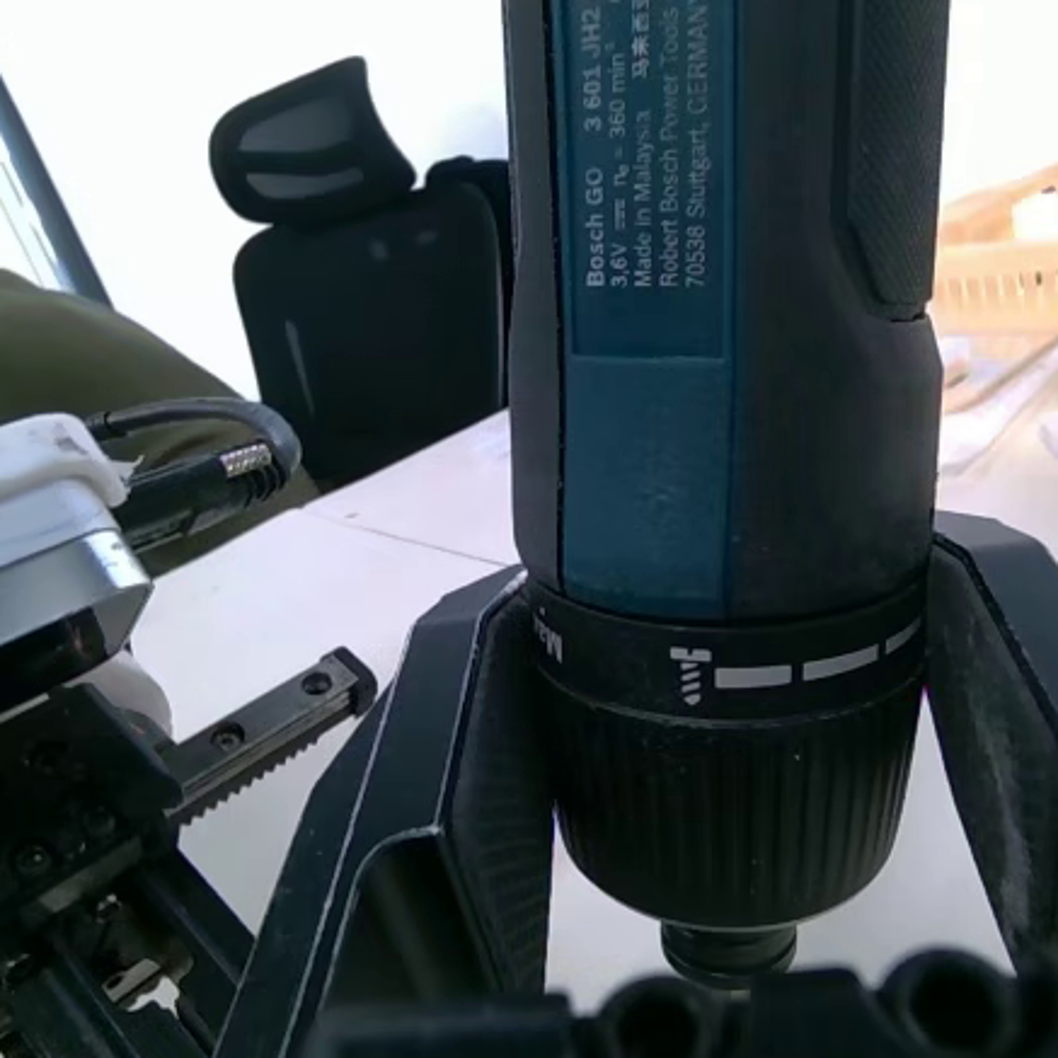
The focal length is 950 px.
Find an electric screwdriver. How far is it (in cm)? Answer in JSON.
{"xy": [727, 105], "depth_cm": 6.4}
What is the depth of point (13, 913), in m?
0.13
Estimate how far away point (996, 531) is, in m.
0.09
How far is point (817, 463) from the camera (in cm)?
7.2
